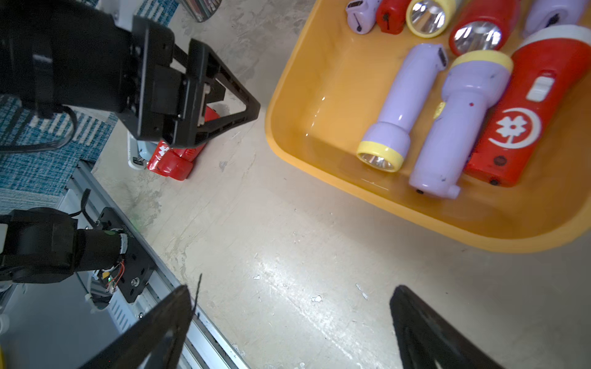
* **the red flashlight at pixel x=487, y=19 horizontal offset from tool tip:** right: 17.5 cm
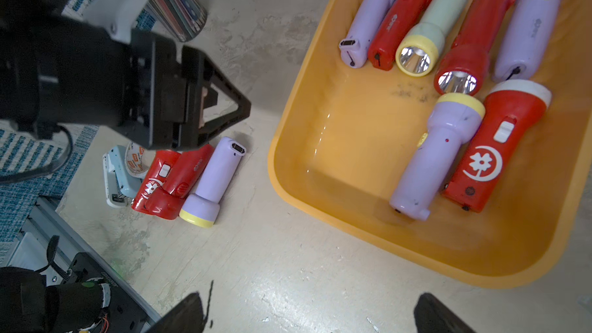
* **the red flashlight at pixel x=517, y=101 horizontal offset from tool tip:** right: 19.3 cm
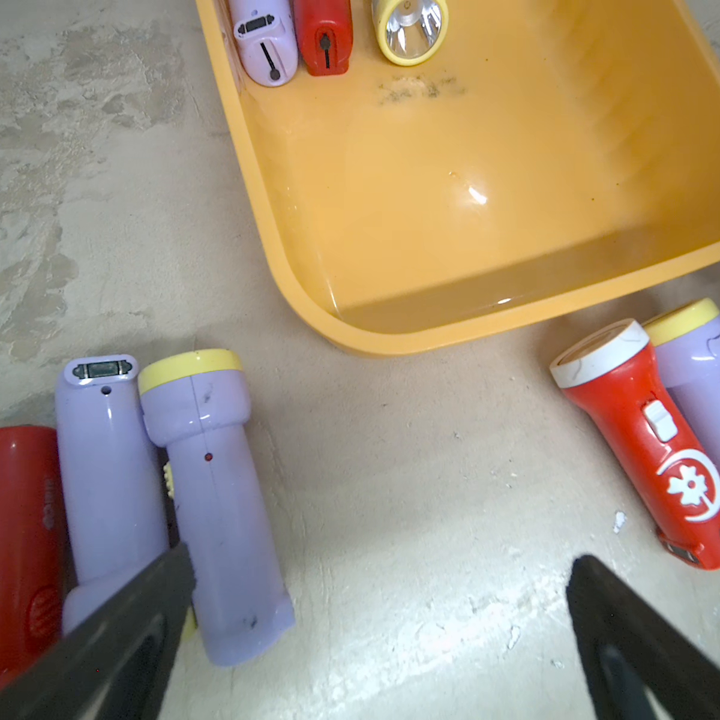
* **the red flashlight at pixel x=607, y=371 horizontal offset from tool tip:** right: 10.7 cm
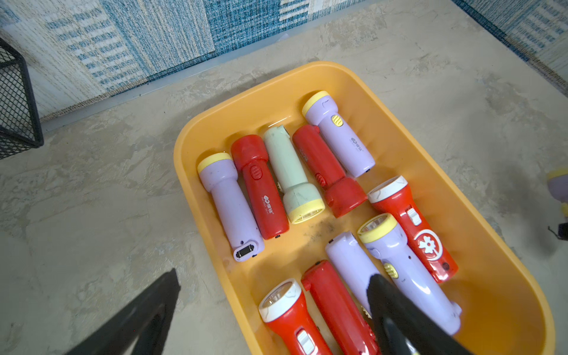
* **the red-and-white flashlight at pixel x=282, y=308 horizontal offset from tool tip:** right: 0.7 cm
